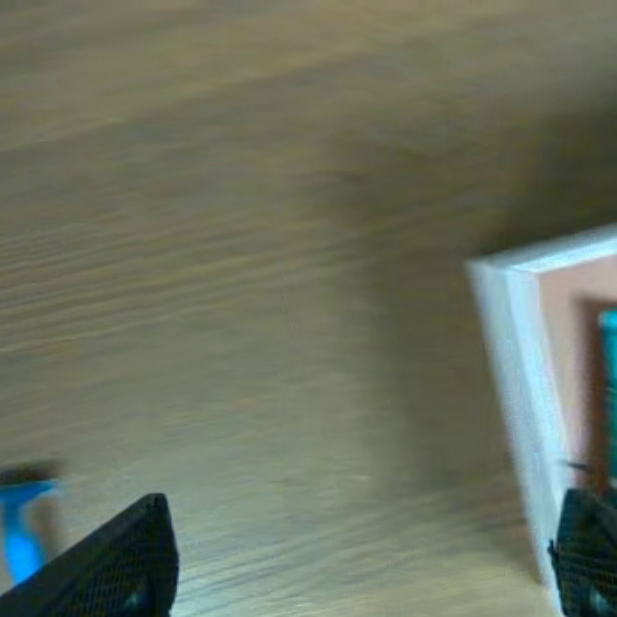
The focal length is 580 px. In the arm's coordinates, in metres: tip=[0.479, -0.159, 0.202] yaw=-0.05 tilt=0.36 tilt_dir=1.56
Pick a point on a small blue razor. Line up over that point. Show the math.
Small blue razor: at (20, 520)
Where the gripper would land: (376, 346)
Error right in the picture ≈ -0.195 m
Error up in the picture ≈ -0.099 m
Picture right, in the arm's axes = (cos(yaw), sin(yaw)) = (cos(-0.05), sin(-0.05)) = (0.999, -0.050)
Picture up, in the arm's axes = (-sin(yaw), cos(yaw)) = (0.050, 0.999)
Move = error right × picture right + error up × picture up = -0.195 × (0.999, -0.050) + (-0.099) × (0.050, 0.999) = (-0.200, -0.089) m
New position = tip + move = (0.479, -0.159) + (-0.200, -0.089) = (0.279, -0.248) m
Distance to move = √((-0.200)² + (-0.089)²) = 0.219 m
Lined up to begin with (within 0.02 m)? 0.219 ≥ 0.02, so no
